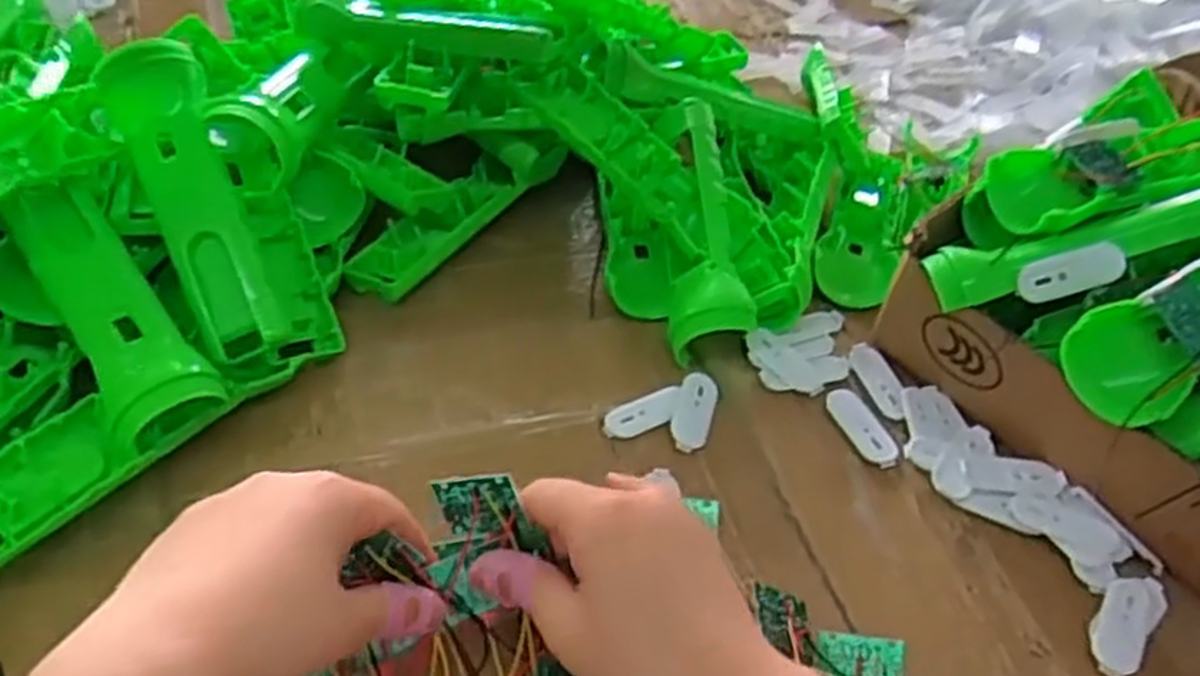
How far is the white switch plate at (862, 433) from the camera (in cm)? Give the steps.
Edges: (831, 390), (891, 466)
True span ≈ 4.9 cm
Span in the image = √((891 − 831)² + (466 − 390)²) = 97 px
Focal length ≈ 980 px
Distance from the camera = focal length × true span / span in the image = 980 × 4.9 / 97 = 49.5 cm
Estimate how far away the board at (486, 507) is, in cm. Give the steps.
Edges: (430, 483), (543, 537)
True span ≈ 4.7 cm
Span in the image = √((543 − 430)² + (537 − 483)²) = 125 px
Distance from the camera = focal length × true span / span in the image = 980 × 4.7 / 125 = 36.8 cm
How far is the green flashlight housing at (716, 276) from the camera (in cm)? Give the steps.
Edges: (688, 101), (740, 332)
True span ≈ 13.4 cm
Span in the image = √((740 − 688)² + (332 − 101)²) = 237 px
Distance from the camera = focal length × true span / span in the image = 980 × 13.4 / 237 = 55.4 cm
